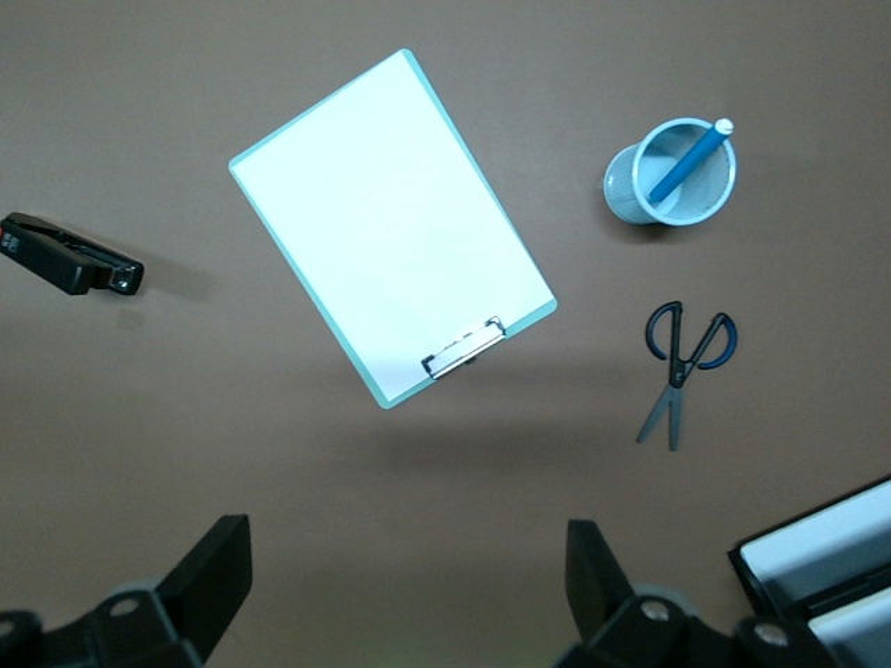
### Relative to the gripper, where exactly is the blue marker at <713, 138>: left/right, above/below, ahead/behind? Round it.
The move is 23 centimeters right, 19 centimeters up and 30 centimeters forward.

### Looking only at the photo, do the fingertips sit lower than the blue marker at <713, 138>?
Yes.

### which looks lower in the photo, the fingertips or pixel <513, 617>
In the photo, pixel <513, 617> appears lower than the fingertips.

